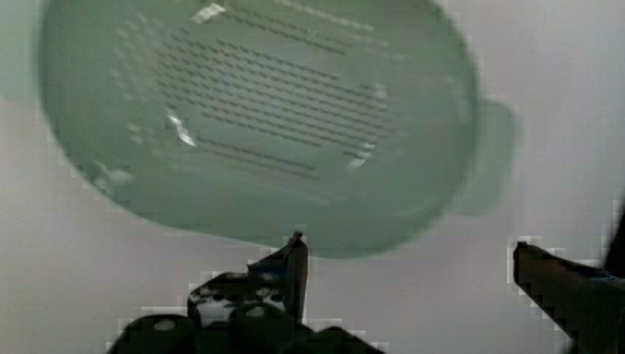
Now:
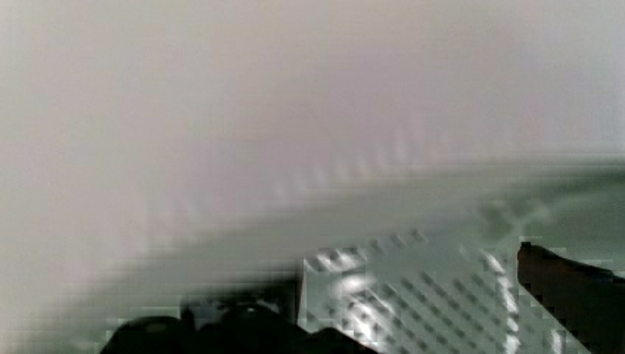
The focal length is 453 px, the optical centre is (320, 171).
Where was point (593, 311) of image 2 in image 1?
on the gripper
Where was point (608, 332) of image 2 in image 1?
on the gripper
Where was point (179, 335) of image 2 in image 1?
on the gripper
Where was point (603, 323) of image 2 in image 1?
on the gripper
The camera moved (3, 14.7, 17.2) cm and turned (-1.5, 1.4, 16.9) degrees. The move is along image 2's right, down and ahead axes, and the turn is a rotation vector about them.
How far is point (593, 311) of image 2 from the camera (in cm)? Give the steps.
In image 1: it moves with the camera, so can't triangulate
Depth ≈ 12.6 cm
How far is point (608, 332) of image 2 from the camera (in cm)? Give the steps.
In image 1: it moves with the camera, so can't triangulate
Depth ≈ 12.0 cm
